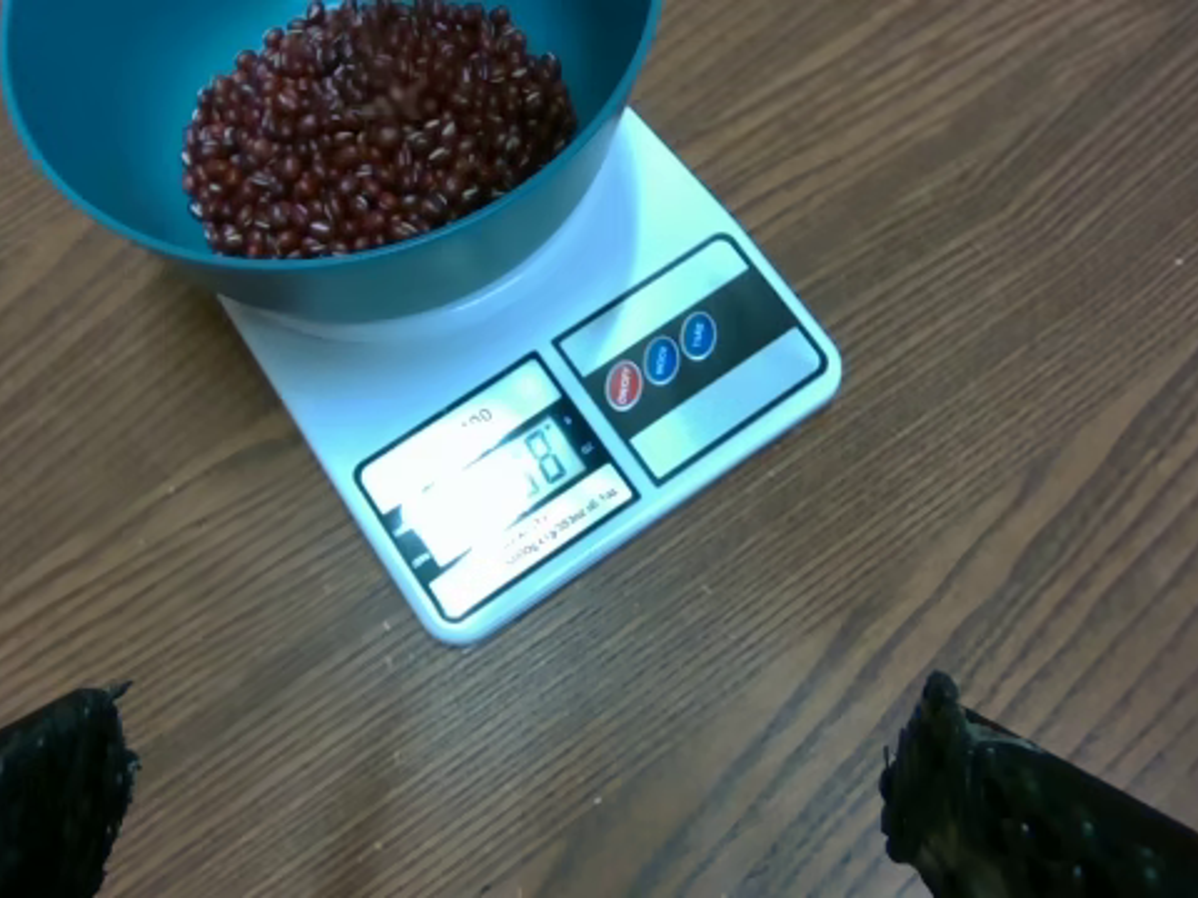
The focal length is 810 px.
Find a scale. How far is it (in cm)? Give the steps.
Location: (517, 420)
Edge pixels: (334, 482), (737, 223)
Apparent size = sqrt((737 - 334)^2 + (482 - 223)^2) = 479 px
Real size ≈ 15.3 cm
Depth = focal length * real size / apparent size = 810 * 15.3 / 479 = 25.9 cm
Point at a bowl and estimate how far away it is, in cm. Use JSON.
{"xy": [108, 61], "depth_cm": 23.5}
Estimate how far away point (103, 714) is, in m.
0.091
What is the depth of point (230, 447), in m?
0.272
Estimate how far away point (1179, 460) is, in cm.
24.9
